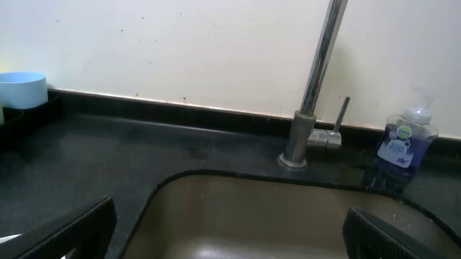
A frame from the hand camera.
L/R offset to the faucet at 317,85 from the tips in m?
It comes to 0.133 m right.
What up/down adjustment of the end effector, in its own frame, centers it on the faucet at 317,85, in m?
The gripper should go 0.039 m down.
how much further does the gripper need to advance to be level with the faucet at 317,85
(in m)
Around 0.291 m forward.
